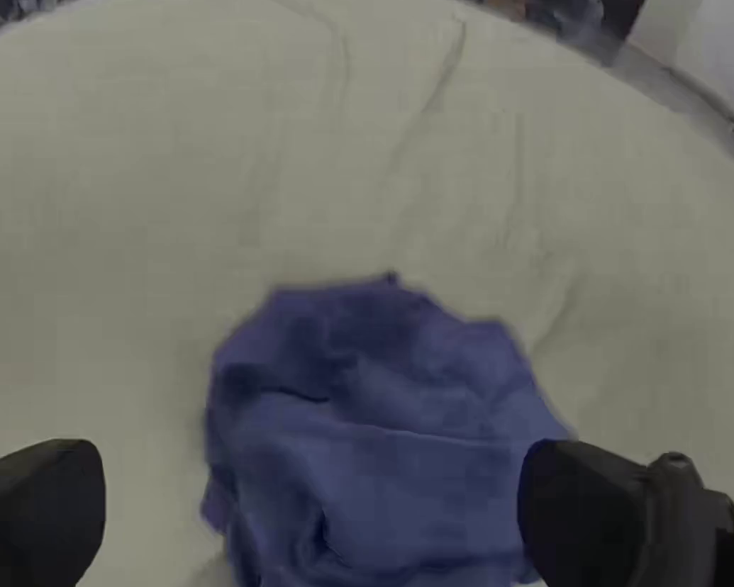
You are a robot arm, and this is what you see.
The surface at (462, 117) appears at a camera distance of 15.3 in.
The image puts the surface at (277, 0) at a depth of 18.7 in.
The depth of the surface at (290, 221) is 10.1 in.
